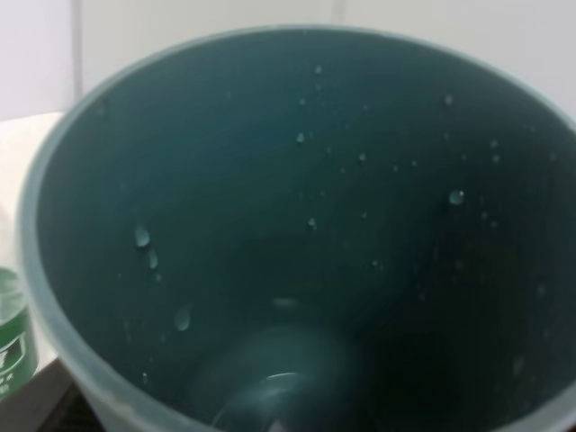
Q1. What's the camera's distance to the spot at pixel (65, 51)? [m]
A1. approximately 0.522 meters

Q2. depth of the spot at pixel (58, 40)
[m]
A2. approximately 0.514 meters

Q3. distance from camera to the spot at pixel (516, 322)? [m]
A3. approximately 0.107 meters

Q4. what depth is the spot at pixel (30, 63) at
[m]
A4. approximately 0.520 meters

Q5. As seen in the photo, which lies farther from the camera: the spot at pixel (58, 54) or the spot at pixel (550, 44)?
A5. the spot at pixel (58, 54)

